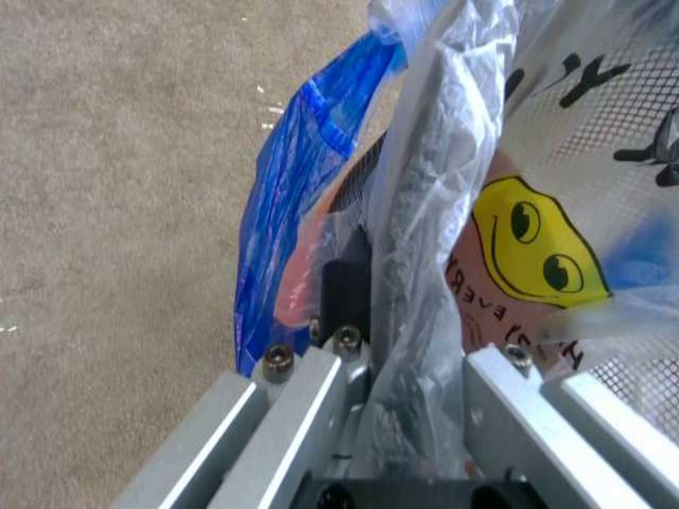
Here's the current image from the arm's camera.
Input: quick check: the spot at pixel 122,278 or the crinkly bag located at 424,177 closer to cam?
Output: The crinkly bag located at 424,177.
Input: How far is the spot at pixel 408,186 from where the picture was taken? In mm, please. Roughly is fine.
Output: ~96 mm.
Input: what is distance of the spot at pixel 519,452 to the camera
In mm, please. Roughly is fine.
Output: ~71 mm.
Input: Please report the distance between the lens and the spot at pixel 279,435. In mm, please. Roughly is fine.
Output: ~69 mm.
